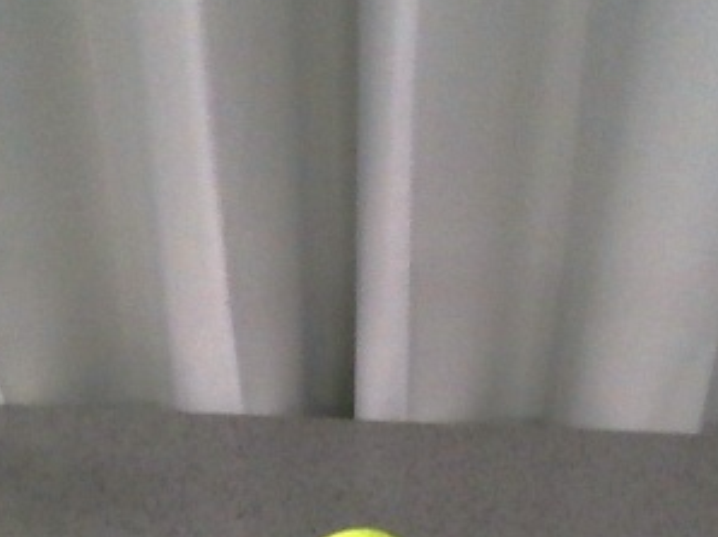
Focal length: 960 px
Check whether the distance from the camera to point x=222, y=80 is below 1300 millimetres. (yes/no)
Yes.
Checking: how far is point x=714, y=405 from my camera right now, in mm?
646 millimetres.
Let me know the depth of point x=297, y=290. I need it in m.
0.632 metres.
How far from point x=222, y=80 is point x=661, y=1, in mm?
239 millimetres.
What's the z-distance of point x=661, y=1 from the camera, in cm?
53.4 centimetres.
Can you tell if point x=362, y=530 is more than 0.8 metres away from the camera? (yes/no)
No.
